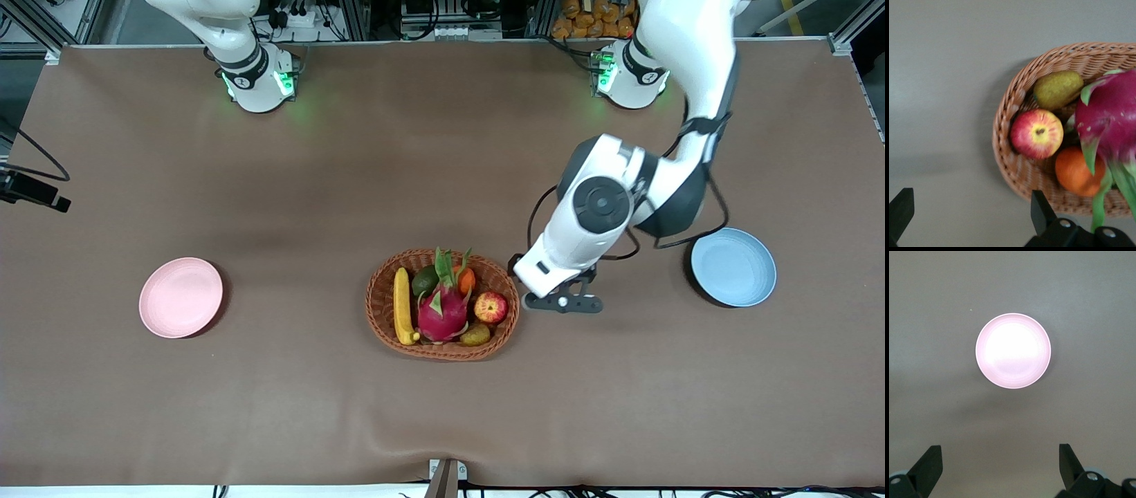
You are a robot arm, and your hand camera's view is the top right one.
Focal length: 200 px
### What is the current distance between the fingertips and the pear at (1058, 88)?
approximately 7.2 inches

